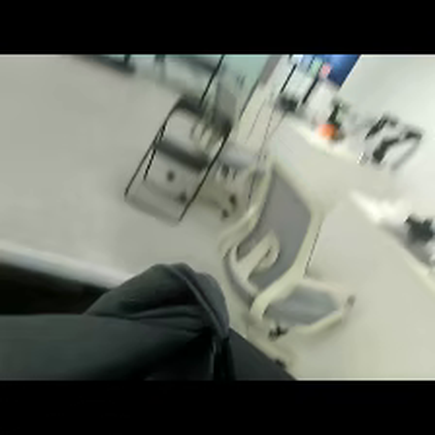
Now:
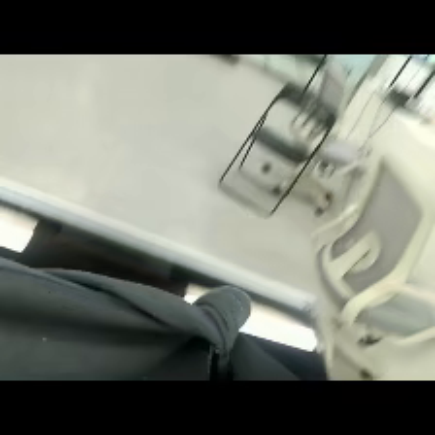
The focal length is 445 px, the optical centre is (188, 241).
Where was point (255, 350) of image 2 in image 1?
on the gripper
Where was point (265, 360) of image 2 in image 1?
on the gripper
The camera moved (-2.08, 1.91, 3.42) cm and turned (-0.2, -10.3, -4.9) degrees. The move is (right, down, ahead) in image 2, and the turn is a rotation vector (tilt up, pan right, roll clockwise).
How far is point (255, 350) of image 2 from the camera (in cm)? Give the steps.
In image 1: it moves with the camera, so can't triangulate
Estimated depth ~ 13.8 cm
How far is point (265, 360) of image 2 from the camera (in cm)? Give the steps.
In image 1: it moves with the camera, so can't triangulate
Estimated depth ~ 13.0 cm
